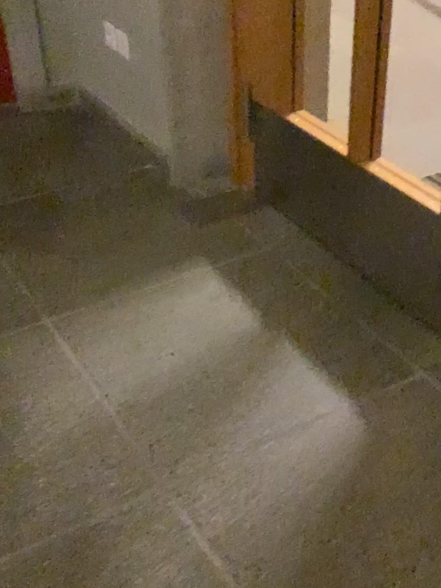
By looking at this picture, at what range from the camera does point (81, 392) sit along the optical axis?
6.91 feet

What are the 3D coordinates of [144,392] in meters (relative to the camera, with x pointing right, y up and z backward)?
(-0.17, -0.23, -2.09)

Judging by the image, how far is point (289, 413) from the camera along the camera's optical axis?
2018 millimetres

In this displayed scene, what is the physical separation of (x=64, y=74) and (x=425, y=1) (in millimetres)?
1706

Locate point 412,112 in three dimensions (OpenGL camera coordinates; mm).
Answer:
(754, 713, -3536)

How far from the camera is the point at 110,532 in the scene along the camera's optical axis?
69.1 inches

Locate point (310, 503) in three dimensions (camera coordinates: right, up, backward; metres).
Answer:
(0.18, -0.42, -1.79)

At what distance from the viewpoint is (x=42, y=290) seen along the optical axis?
97.3 inches

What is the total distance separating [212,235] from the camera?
2.70m

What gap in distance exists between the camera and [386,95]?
3669 mm

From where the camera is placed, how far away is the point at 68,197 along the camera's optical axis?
9.58 feet

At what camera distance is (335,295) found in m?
2.40

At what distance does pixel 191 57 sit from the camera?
277 centimetres
